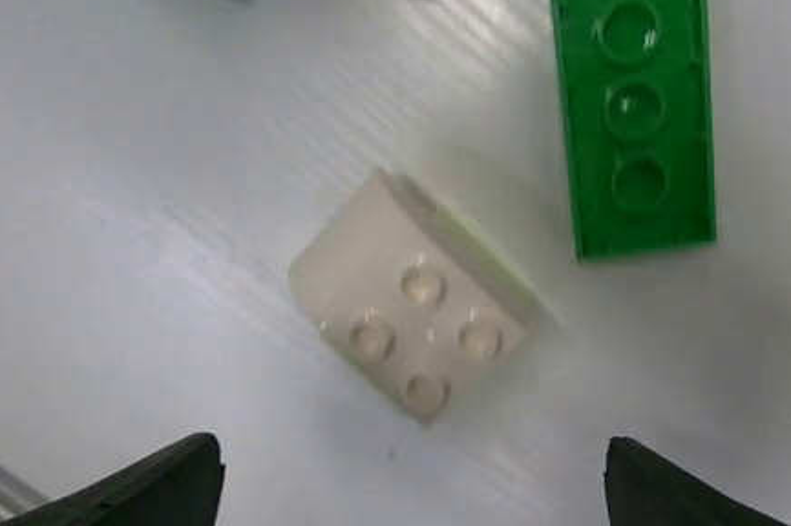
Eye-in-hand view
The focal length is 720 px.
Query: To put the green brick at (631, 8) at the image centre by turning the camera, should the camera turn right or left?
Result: Right.
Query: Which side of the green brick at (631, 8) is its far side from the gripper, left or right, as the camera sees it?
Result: Right.
